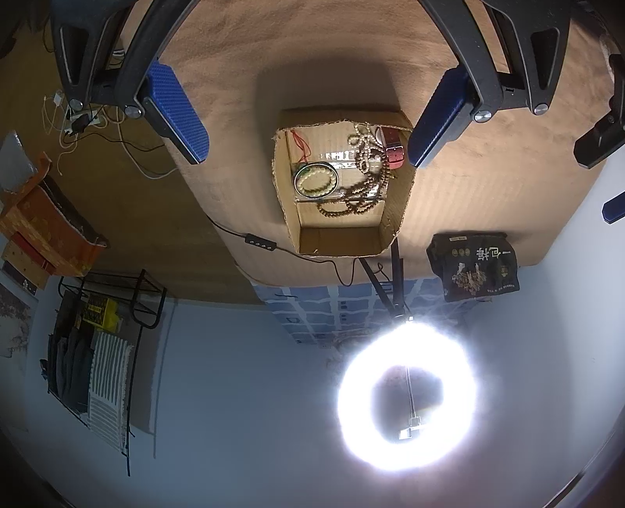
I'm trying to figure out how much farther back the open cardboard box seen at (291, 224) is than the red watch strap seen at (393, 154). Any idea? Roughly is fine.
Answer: About 0.14 m
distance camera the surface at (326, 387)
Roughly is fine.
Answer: About 1.42 m
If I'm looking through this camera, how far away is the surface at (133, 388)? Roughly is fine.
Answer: About 1.37 m
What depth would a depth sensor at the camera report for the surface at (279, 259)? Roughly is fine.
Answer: About 0.59 m
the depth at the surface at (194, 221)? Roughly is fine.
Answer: About 1.02 m
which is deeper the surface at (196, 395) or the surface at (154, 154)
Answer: The surface at (196, 395)
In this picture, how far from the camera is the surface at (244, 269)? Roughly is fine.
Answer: About 0.65 m
